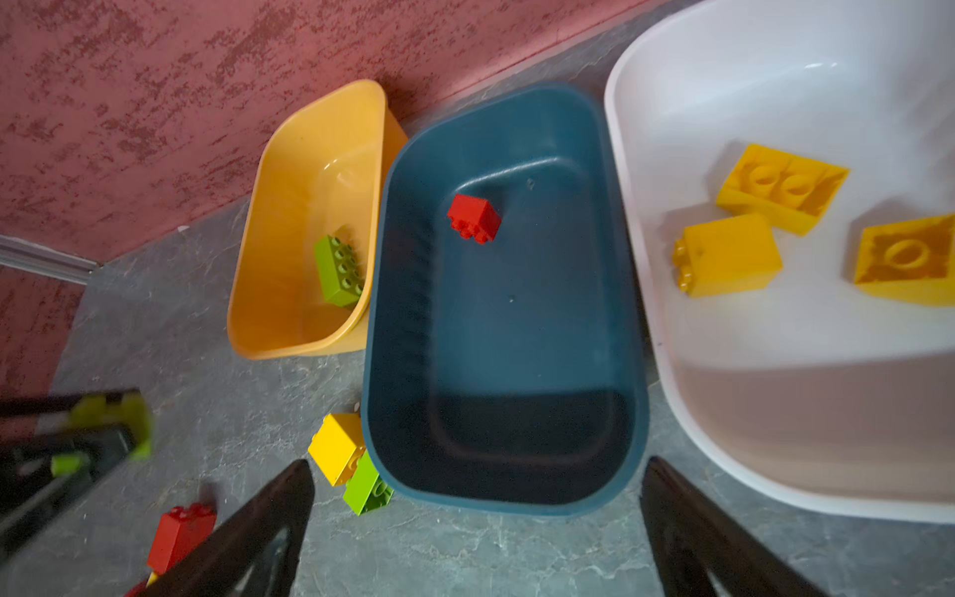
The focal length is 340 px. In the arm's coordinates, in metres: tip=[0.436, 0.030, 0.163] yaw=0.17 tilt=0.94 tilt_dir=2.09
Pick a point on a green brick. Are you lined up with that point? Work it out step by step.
Green brick: pixel (343, 284)
Where the gripper would land if lowered straight down: (564, 457)
Error right in the image ≈ -0.174 m
Error up in the image ≈ 0.130 m
Image right, in the arm's axes = (cos(yaw), sin(yaw)) = (cos(0.17), sin(0.17)) = (0.986, 0.169)
Image up, in the arm's axes = (-sin(yaw), cos(yaw)) = (-0.169, 0.986)
Move = error right * image right + error up * image up = -0.174 * (0.986, 0.169) + 0.130 * (-0.169, 0.986) = (-0.194, 0.099) m
New position = tip + move = (0.436, 0.030) + (-0.194, 0.099) = (0.242, 0.129) m
Distance to move = sqrt((-0.194)^2 + 0.099^2) = 0.218 m
Lined up (within 0.02 m)? 0.218 >= 0.02, so no
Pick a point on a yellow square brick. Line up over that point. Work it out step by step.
Yellow square brick: pixel (336, 448)
Where the gripper would land if lowered straight down: (564, 457)
Error right in the image ≈ -0.165 m
Error up in the image ≈ 0.004 m
Image right, in the arm's axes = (cos(yaw), sin(yaw)) = (cos(0.17), sin(0.17)) = (0.986, 0.169)
Image up, in the arm's axes = (-sin(yaw), cos(yaw)) = (-0.169, 0.986)
Move = error right * image right + error up * image up = -0.165 * (0.986, 0.169) + 0.004 * (-0.169, 0.986) = (-0.163, -0.024) m
New position = tip + move = (0.436, 0.030) + (-0.163, -0.024) = (0.273, 0.006) m
Distance to move = sqrt((-0.163)^2 + (-0.024)^2) = 0.165 m
Lined up before the move (within 0.02 m)? 0.165 >= 0.02, so no
